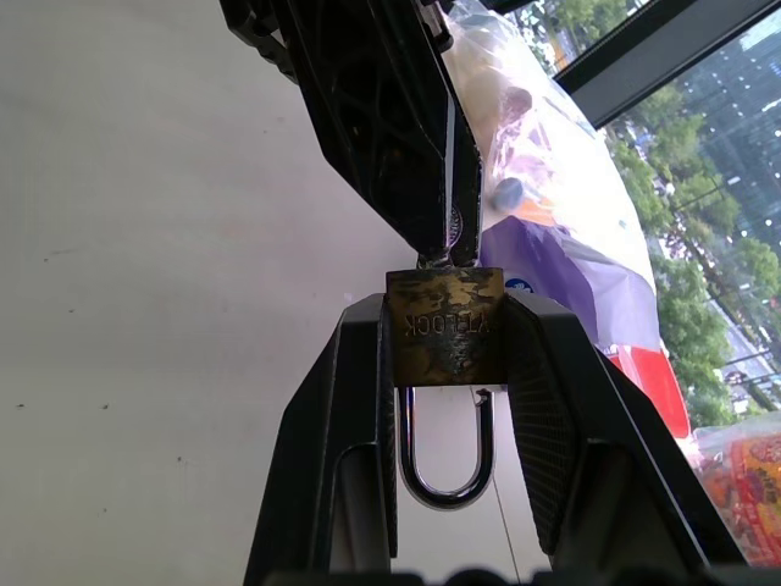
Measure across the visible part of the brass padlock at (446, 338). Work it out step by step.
Real size ≈ 2.3 cm
Edges: (444, 269), (448, 383)
Size in the image = √((448 - 444)² + (383 - 269)²) = 114 px
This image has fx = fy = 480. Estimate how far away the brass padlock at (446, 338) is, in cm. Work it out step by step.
Depth = focal length · real size / size in the image = 480 · 2.3 / 114 = 9.7 cm
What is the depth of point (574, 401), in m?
0.064
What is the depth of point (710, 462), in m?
0.352
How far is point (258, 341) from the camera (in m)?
0.208
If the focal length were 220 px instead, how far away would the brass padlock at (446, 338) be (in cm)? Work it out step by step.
Depth = focal length · real size / size in the image = 220 · 2.3 / 114 = 4.4 cm
